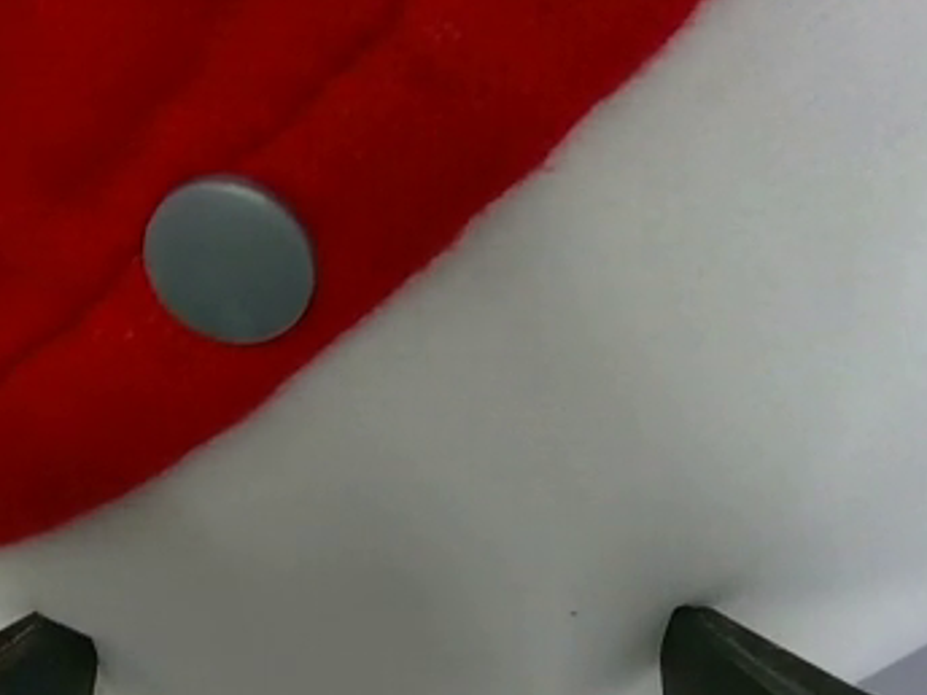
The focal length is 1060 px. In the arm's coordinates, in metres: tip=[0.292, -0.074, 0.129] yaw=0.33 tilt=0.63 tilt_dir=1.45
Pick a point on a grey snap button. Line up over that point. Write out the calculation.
Grey snap button: pixel (225, 281)
Spot straight below the gripper: (374, 636)
Offset right in the image ≈ -0.022 m
Offset up in the image ≈ 0.052 m
Image right, in the arm's axes = (cos(yaw), sin(yaw)) = (cos(0.33), sin(0.33)) = (0.946, 0.324)
Image up, in the arm's axes = (-sin(yaw), cos(yaw)) = (-0.324, 0.946)
Move = offset right × image right + offset up × image up = -0.022 × (0.946, 0.324) + 0.052 × (-0.324, 0.946) = (-0.038, 0.042) m
Target = tip + move = (0.292, -0.074) + (-0.038, 0.042) = (0.254, -0.032) m
Distance to move = √((-0.038)² + 0.042²) = 0.057 m
Lined up already (within 0.02 m)? 0.057 ≥ 0.02, so no
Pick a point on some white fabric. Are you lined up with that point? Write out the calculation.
White fabric: pixel (858, 319)
Spot straight below the gripper: (374, 636)
Offset right in the image ≈ 0.049 m
Offset up in the image ≈ 0.045 m
Image right, in the arm's axes = (cos(yaw), sin(yaw)) = (cos(0.33), sin(0.33)) = (0.946, 0.324)
Image up, in the arm's axes = (-sin(yaw), cos(yaw)) = (-0.324, 0.946)
Move = offset right × image right + offset up × image up = 0.049 × (0.946, 0.324) + 0.045 × (-0.324, 0.946) = (0.032, 0.058) m
Target = tip + move = (0.292, -0.074) + (0.032, 0.058) = (0.324, -0.016) m
Distance to move = √(0.032² + 0.058²) = 0.066 m
Lined up (within 0.02 m)? 0.066 ≥ 0.02, so no
